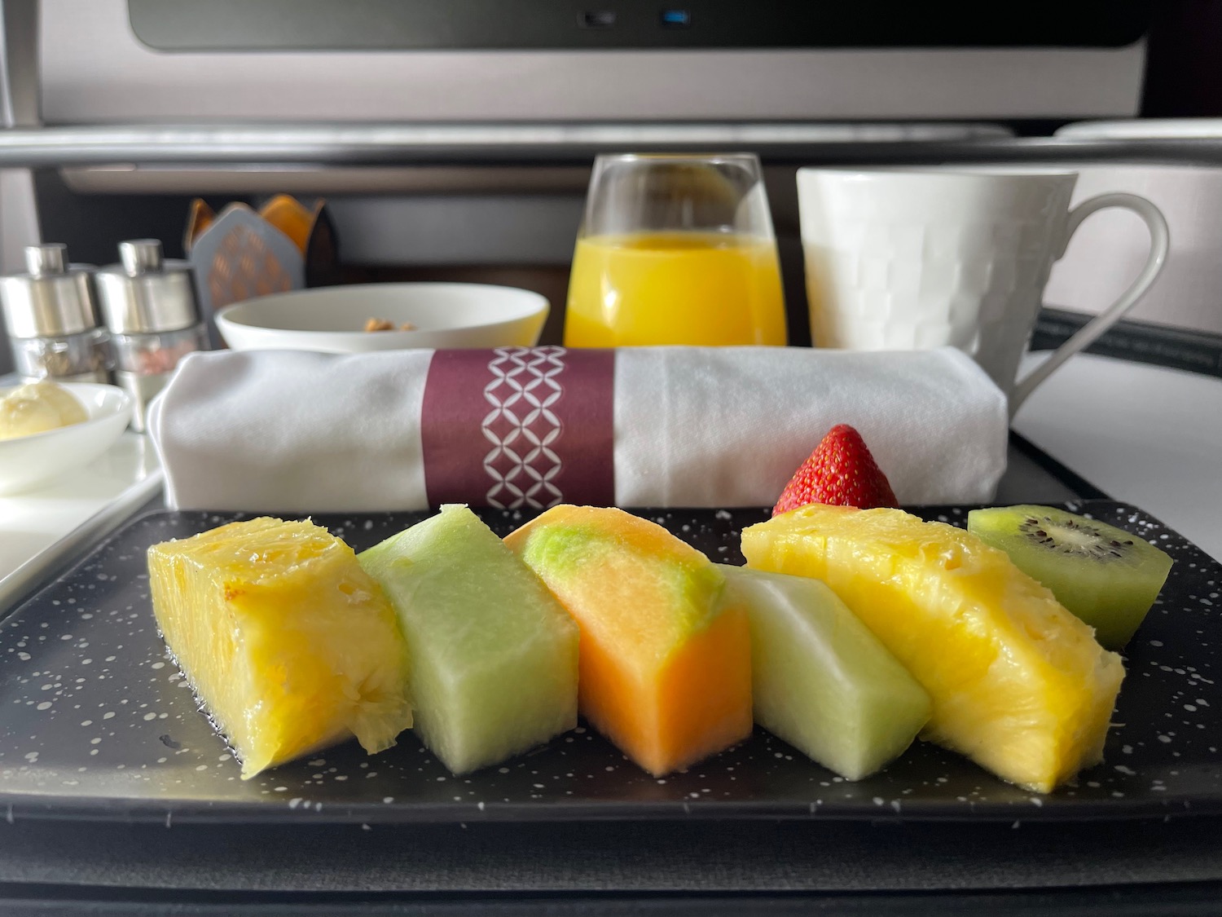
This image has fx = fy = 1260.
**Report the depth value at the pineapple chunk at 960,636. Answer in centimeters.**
22.9 centimeters.

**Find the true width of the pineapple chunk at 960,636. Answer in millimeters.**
35 millimeters.

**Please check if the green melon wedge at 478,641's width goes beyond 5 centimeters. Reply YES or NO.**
NO.

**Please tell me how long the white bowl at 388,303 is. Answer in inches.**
4.5 inches.

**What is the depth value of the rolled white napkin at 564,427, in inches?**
13.2 inches.

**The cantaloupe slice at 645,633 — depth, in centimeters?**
23.1 centimeters.

